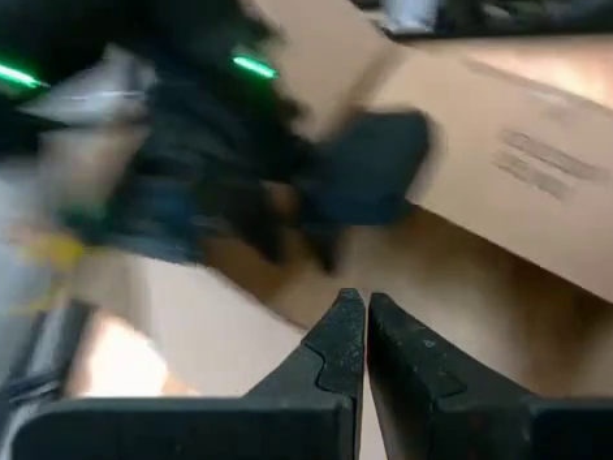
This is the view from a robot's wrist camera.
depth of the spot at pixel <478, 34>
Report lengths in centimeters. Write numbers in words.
forty-nine centimetres
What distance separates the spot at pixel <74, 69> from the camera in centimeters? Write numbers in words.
thirteen centimetres
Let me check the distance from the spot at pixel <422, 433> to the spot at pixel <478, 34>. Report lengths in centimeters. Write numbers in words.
fifty-three centimetres
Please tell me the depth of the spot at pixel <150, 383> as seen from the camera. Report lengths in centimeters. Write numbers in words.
forty-three centimetres
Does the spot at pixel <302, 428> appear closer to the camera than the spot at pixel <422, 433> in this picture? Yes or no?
yes
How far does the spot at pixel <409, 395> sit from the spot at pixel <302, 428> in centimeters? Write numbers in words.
four centimetres
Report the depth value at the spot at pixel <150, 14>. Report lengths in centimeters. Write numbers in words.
fourteen centimetres
